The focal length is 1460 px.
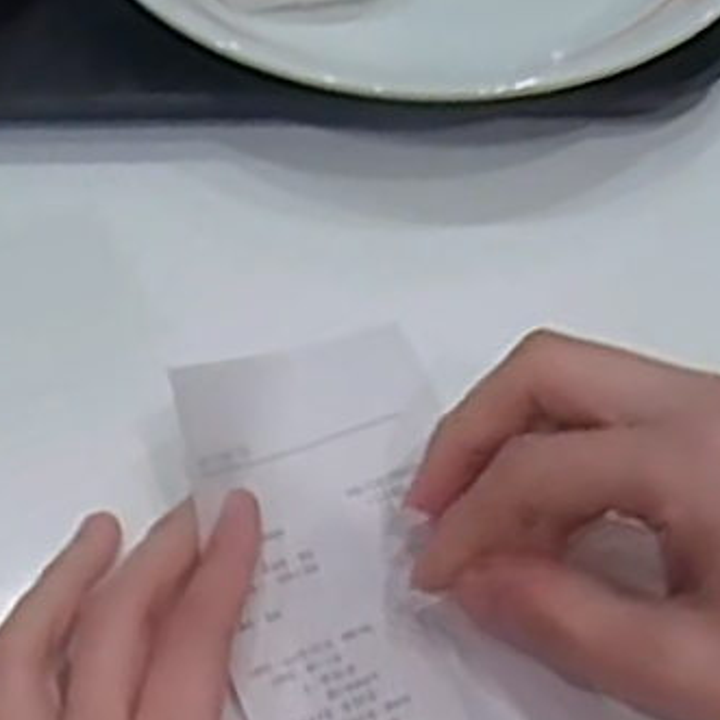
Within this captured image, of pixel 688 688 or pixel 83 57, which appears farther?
pixel 83 57

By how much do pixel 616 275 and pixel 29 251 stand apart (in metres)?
0.17

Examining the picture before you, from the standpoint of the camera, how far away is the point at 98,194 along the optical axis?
0.40 metres

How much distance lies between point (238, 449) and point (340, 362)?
3.7 centimetres

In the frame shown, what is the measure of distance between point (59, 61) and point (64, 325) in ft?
0.27

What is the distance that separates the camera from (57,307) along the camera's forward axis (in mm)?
393

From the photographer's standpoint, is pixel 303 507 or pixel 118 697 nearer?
pixel 118 697

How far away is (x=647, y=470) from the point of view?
30.2cm

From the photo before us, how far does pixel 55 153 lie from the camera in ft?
1.34

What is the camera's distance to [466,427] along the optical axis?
1.115 feet

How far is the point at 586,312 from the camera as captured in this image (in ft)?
1.37

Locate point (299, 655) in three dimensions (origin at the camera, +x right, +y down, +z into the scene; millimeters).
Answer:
(-15, 70, 350)

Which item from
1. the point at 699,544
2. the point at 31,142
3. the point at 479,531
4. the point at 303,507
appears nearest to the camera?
the point at 699,544

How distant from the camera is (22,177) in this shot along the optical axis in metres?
0.41

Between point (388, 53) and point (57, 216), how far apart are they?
0.357 ft

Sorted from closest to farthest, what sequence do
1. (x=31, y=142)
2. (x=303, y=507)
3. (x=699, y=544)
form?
(x=699, y=544), (x=303, y=507), (x=31, y=142)

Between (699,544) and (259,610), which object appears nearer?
(699,544)

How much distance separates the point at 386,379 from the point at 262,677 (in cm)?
8.4

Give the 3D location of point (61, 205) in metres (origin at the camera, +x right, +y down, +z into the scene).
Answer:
(-0.084, -0.043, 0.403)

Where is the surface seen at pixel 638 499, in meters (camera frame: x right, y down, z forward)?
(0.056, 0.028, 0.303)

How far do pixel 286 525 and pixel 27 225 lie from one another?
0.11m

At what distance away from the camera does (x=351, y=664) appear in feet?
1.15

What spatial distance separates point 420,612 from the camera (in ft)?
1.18
